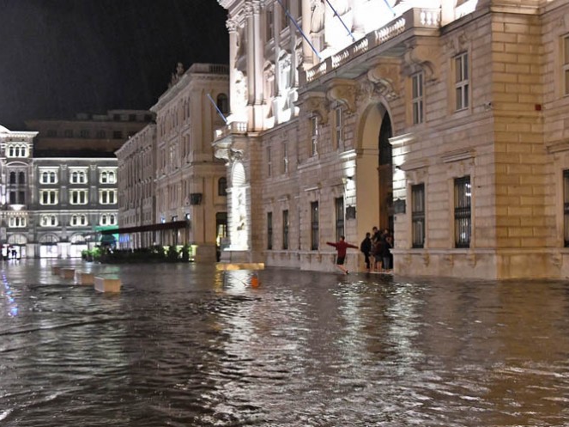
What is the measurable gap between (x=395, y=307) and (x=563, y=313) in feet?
10.8

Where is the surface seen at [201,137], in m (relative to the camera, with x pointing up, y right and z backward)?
(6.32, -6.89, -79.47)

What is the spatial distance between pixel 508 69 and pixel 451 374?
2057cm

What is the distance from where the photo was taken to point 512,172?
28.2 m

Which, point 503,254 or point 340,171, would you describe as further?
point 340,171

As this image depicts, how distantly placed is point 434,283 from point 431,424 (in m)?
19.7

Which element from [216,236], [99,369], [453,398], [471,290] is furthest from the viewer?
[216,236]

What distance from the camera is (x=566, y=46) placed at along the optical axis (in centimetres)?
2776

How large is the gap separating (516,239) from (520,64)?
5.15m

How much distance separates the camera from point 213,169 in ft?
260

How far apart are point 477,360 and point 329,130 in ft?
107

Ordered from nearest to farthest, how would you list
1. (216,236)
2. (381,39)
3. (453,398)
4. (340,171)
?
(453,398) < (381,39) < (340,171) < (216,236)

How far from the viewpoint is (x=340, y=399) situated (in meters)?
8.03

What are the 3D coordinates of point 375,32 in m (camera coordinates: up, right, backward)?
(6.42, 3.22, -34.32)

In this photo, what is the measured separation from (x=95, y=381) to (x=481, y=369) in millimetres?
3777

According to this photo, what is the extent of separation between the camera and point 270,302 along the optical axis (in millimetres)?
19818

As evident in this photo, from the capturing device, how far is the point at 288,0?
169ft

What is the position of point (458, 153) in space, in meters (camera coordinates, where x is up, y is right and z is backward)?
(1.85, 5.37, -29.96)

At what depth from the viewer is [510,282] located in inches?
1031

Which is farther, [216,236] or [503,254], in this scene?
[216,236]

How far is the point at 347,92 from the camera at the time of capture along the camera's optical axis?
128ft

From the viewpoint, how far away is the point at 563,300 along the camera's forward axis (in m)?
18.6

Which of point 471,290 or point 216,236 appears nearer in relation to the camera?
point 471,290
